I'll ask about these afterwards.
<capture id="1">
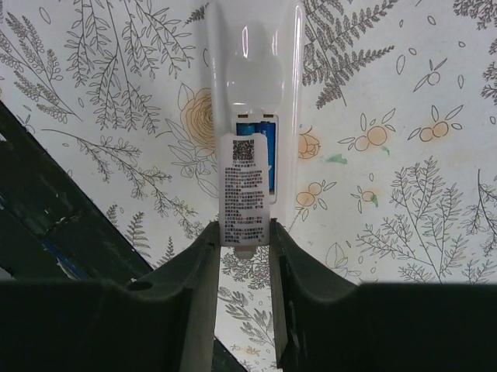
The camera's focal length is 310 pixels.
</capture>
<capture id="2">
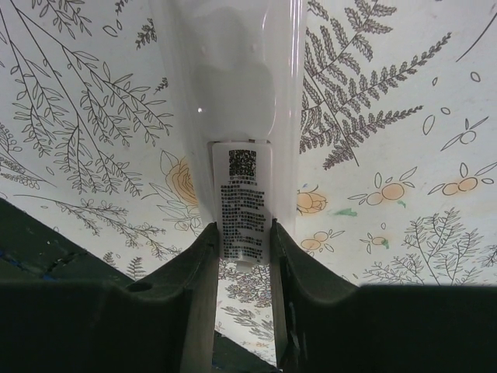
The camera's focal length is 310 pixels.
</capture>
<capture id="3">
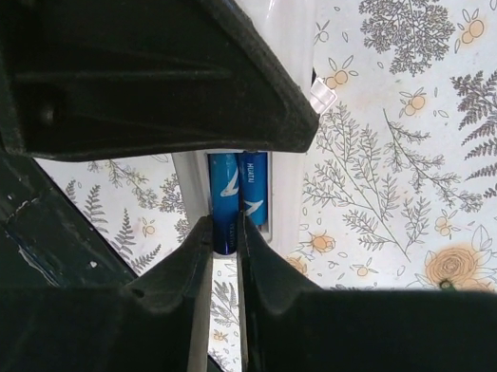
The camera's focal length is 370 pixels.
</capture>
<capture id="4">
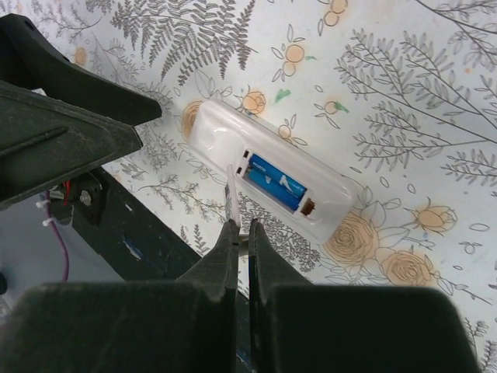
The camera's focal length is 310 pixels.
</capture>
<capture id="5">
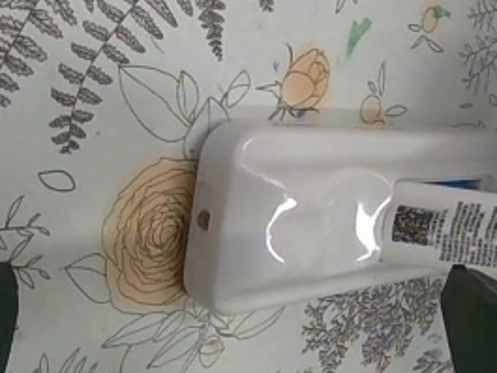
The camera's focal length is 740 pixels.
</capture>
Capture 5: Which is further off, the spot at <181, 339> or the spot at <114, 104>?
The spot at <181, 339> is further away.
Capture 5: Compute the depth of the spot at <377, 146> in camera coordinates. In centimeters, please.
I'd say 19.9 cm.
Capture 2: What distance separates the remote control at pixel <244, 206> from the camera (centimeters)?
About 12.9 cm from the camera.
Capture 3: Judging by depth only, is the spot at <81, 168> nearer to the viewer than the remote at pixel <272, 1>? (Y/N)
N
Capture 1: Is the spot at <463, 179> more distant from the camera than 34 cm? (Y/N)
N
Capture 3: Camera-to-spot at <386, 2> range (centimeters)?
Estimated at 25.2 cm.
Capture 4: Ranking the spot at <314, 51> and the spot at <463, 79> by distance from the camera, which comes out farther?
It would be the spot at <314, 51>.
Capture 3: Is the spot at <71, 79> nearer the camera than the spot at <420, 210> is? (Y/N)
Y
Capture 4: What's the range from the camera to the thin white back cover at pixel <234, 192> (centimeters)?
About 16.2 cm from the camera.
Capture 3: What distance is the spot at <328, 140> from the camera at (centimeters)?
Roughly 28.8 cm.
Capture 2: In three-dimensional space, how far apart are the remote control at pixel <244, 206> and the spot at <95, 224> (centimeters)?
11.4 cm
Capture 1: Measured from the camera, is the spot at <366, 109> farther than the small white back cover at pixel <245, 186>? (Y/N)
Y
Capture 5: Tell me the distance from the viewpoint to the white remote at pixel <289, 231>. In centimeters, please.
It's about 17.9 cm away.
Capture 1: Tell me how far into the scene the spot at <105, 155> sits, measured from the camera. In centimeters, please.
Roughly 20.3 cm.
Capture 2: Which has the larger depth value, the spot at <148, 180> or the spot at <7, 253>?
The spot at <7, 253> is further away.
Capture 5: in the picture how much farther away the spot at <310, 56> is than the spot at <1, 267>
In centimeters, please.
5.6 cm, approximately.
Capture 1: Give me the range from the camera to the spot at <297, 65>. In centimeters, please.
15.3 cm from the camera.
